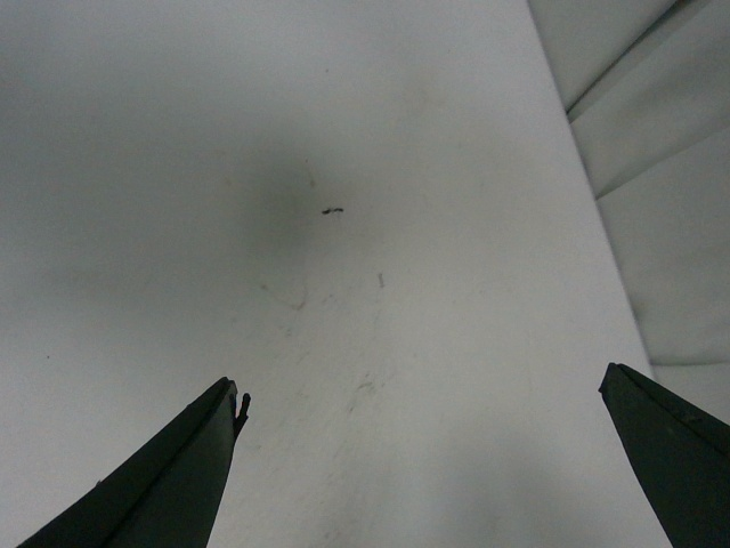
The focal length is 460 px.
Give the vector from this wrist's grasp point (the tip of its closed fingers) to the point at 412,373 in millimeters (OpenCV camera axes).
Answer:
(22, 37, 185)

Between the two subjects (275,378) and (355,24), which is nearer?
(275,378)

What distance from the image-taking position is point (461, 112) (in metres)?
0.38

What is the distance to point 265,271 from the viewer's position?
270 millimetres

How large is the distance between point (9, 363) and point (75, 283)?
45 mm

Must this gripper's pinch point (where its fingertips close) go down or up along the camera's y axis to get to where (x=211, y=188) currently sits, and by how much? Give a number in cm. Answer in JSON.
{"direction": "up", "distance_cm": 7.7}

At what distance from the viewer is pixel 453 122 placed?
37.1 centimetres

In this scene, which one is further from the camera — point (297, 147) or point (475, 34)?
point (475, 34)

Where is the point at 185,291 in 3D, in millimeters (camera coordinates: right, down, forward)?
(-98, 7, 247)

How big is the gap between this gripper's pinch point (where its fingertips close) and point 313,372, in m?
0.17

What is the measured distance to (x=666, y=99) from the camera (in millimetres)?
321

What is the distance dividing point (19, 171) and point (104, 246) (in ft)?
0.19

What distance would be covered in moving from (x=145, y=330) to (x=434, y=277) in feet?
0.60

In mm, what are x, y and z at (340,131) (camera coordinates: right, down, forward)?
(-18, -106, 327)

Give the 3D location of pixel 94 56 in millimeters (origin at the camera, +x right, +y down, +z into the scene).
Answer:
(-163, -134, 271)

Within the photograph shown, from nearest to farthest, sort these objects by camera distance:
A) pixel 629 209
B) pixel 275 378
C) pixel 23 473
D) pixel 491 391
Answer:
pixel 23 473, pixel 275 378, pixel 491 391, pixel 629 209

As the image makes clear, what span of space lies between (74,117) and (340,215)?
0.536ft

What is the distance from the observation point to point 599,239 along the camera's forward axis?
38.8 cm

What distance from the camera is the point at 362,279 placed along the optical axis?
0.29 meters

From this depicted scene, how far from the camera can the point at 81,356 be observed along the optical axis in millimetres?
216

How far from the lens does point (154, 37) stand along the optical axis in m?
0.29

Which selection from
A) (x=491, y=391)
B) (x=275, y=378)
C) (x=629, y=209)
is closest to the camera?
(x=275, y=378)

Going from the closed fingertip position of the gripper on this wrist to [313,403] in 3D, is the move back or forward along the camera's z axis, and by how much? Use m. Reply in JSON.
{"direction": "forward", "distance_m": 0.157}

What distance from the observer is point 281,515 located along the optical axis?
0.23 m

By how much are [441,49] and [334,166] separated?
0.558ft

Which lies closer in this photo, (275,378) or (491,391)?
(275,378)
